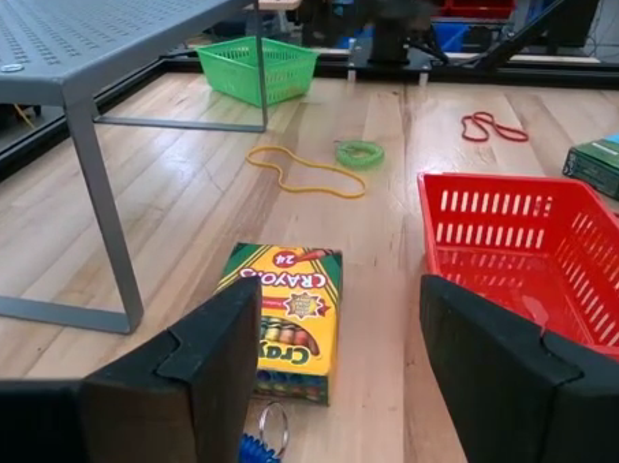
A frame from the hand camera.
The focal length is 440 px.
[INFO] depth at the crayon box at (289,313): 24.6 centimetres
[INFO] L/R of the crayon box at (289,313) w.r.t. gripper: left
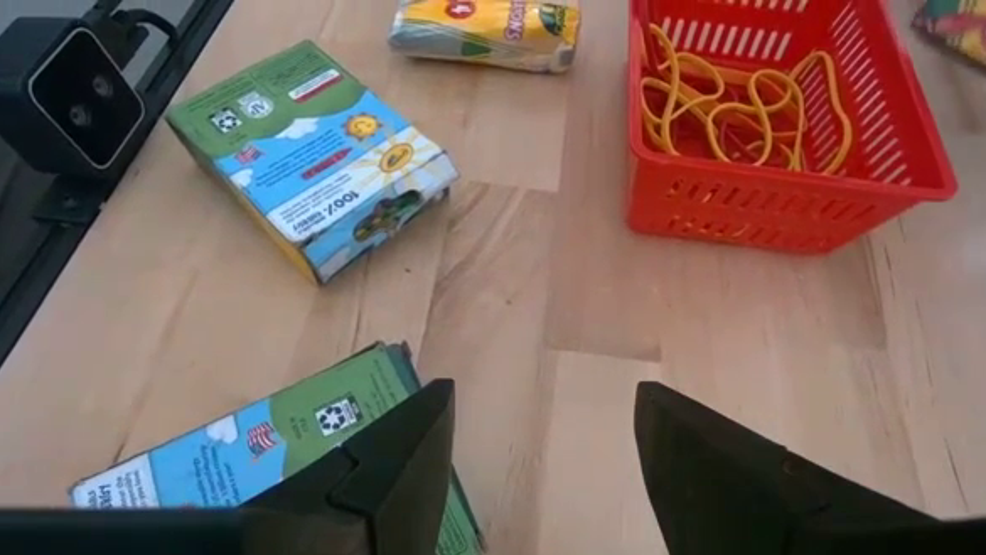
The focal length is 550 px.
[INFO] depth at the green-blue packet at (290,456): 16.1 centimetres
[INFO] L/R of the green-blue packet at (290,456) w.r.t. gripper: left
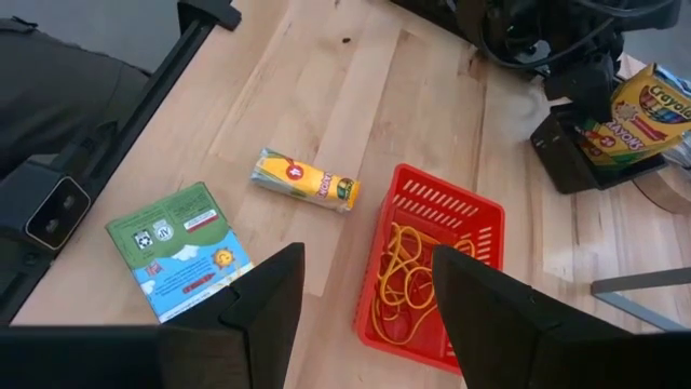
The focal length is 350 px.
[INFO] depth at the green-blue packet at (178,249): 25.2 centimetres
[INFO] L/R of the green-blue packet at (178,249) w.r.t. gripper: left
